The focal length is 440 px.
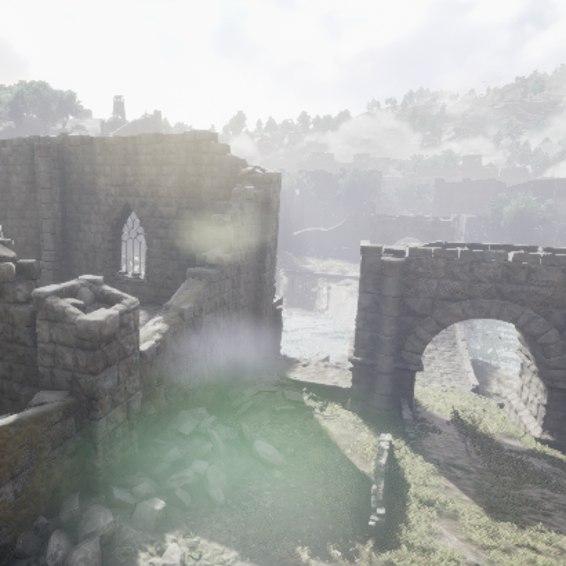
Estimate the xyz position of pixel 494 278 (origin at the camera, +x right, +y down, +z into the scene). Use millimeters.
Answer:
(6104, -135, 13925)

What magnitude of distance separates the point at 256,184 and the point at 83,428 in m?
10.8

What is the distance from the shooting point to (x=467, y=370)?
2293 centimetres

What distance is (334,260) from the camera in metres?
53.7

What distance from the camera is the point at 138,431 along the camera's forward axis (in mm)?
9381

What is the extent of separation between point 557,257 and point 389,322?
4820 millimetres

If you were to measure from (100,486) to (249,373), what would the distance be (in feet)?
30.0

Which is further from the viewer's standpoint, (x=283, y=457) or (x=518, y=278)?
(x=518, y=278)

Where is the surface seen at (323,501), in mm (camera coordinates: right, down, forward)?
(762, 4404, 9048)

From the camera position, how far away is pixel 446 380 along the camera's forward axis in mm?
23293

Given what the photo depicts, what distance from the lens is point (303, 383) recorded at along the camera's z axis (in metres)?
15.9

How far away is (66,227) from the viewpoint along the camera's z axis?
1895cm

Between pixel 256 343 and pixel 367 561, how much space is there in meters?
9.82

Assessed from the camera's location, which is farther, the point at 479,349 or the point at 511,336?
the point at 511,336

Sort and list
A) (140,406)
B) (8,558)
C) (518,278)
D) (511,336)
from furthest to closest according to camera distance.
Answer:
(511,336), (518,278), (140,406), (8,558)

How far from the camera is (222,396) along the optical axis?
14.1 meters

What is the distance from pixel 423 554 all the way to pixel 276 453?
3.78 meters

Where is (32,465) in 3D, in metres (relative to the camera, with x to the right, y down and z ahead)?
(-3.99, 2.92, 6.55)

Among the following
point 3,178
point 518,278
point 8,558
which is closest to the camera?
point 8,558

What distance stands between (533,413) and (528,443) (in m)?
1.80

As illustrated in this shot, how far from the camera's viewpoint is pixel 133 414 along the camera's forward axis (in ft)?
28.1

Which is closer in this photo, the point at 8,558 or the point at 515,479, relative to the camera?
the point at 8,558

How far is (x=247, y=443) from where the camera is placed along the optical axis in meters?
11.0
